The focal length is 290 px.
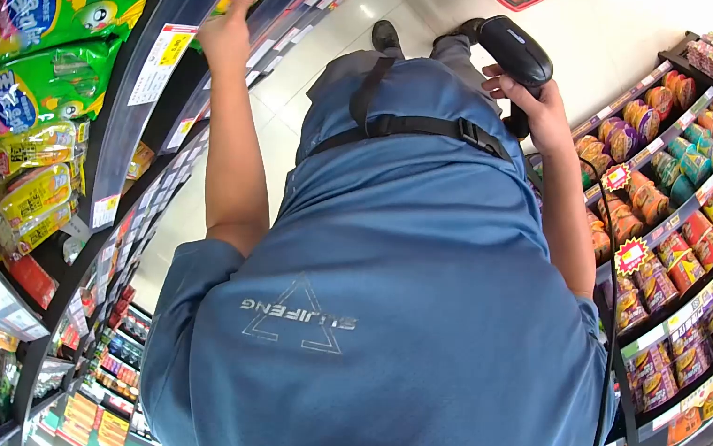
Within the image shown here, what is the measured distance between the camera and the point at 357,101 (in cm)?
28.1

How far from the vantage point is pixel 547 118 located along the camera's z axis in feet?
0.853

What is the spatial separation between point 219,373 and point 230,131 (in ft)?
0.906

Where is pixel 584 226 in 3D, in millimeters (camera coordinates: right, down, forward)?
(306, 12, 298)

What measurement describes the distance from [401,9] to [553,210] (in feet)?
3.030

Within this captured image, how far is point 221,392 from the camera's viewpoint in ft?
0.454

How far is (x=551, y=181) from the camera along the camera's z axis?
12.16 inches

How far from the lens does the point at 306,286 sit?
17.9 cm

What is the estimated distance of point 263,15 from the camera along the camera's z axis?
1.147 ft

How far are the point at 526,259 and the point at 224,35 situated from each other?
0.392 m

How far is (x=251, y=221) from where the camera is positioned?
1.071 ft

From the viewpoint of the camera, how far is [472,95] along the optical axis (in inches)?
12.01

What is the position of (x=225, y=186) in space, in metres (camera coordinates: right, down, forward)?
(-0.162, -0.043, 0.330)

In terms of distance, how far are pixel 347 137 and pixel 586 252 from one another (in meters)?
0.351

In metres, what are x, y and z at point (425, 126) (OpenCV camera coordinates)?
(0.068, -0.093, 0.263)

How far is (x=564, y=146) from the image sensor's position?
269 mm

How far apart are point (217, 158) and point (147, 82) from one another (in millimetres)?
144

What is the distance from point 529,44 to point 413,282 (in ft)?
0.937
